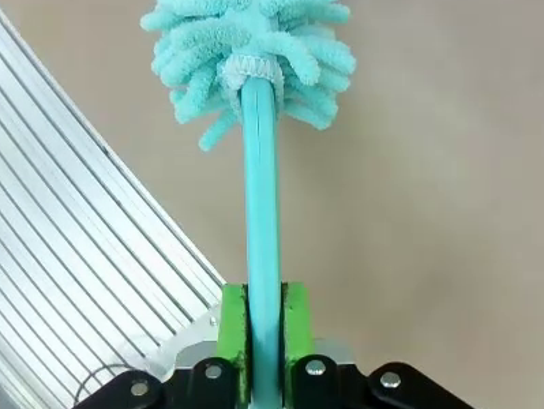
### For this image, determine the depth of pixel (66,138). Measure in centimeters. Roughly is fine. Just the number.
54

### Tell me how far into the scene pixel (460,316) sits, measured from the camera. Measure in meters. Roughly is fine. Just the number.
0.38

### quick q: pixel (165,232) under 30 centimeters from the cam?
no

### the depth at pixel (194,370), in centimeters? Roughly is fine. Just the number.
10

